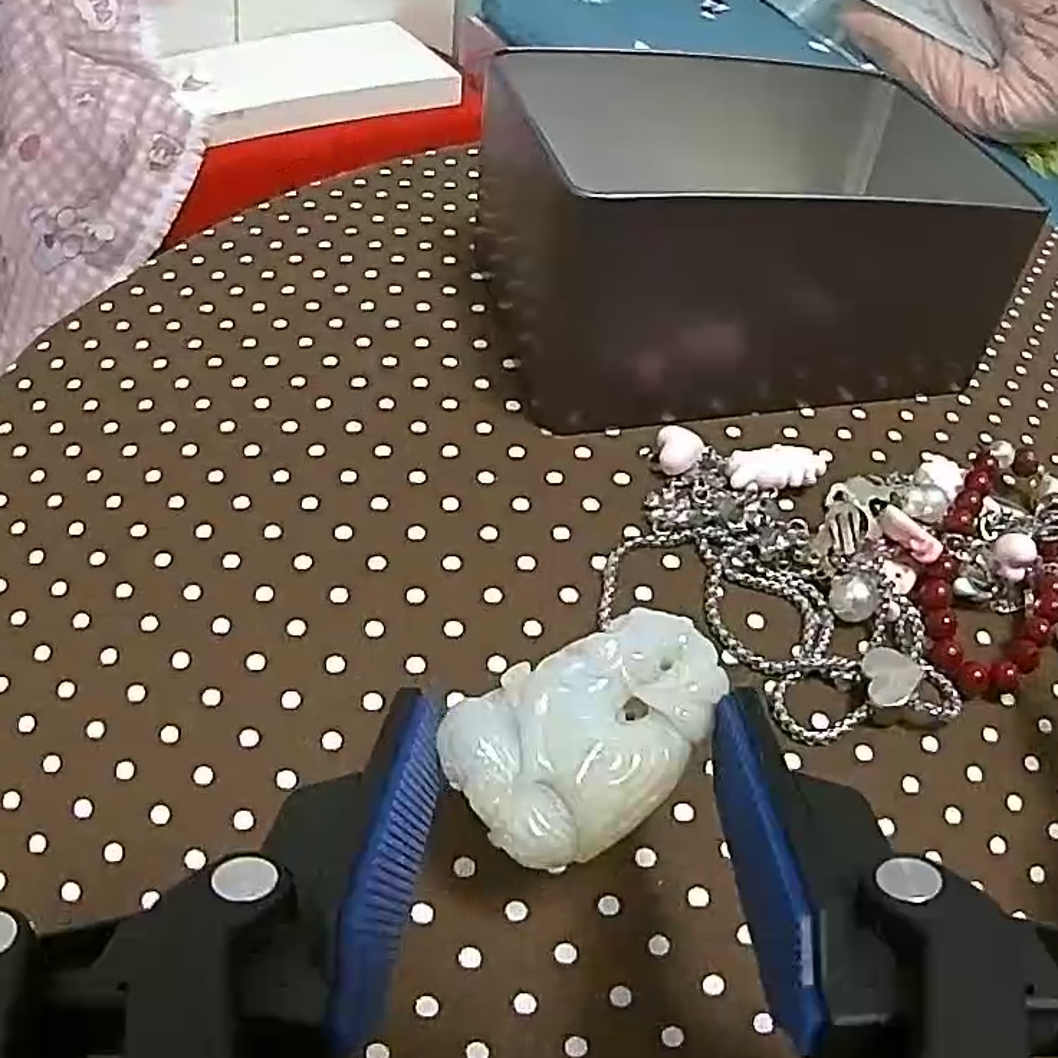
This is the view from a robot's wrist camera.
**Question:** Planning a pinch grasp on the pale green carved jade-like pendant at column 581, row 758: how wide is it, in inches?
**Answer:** 1.1

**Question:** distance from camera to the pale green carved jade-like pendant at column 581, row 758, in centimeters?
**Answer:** 11.7

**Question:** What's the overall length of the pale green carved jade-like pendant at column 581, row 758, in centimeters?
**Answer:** 4.1

